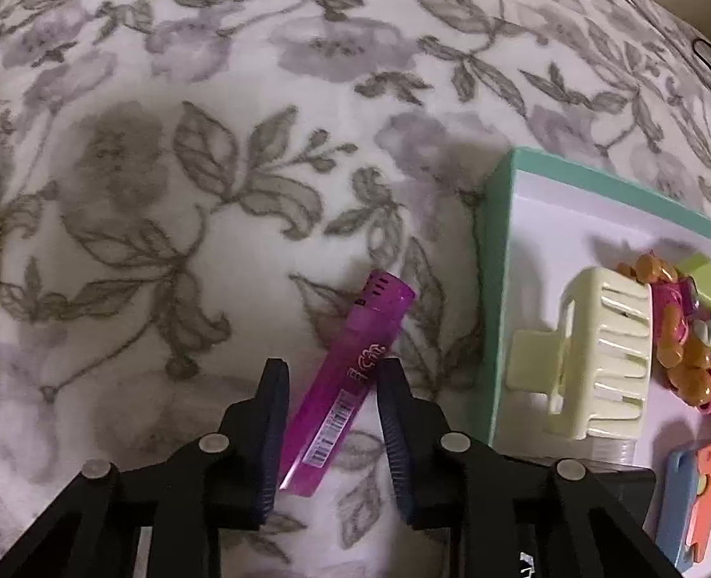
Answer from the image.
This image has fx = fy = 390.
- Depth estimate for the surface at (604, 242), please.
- 15.5 centimeters
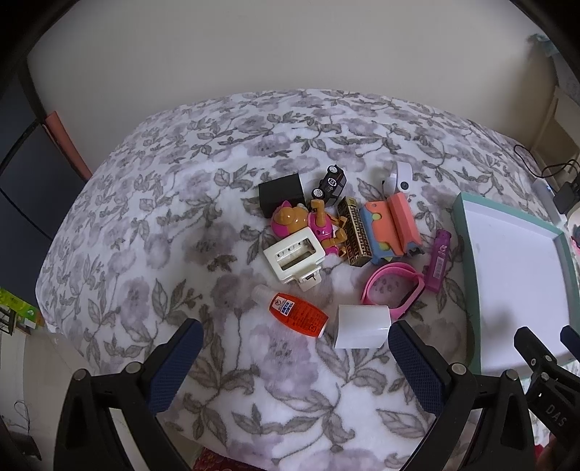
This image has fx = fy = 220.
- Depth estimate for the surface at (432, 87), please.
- 35.2 centimeters
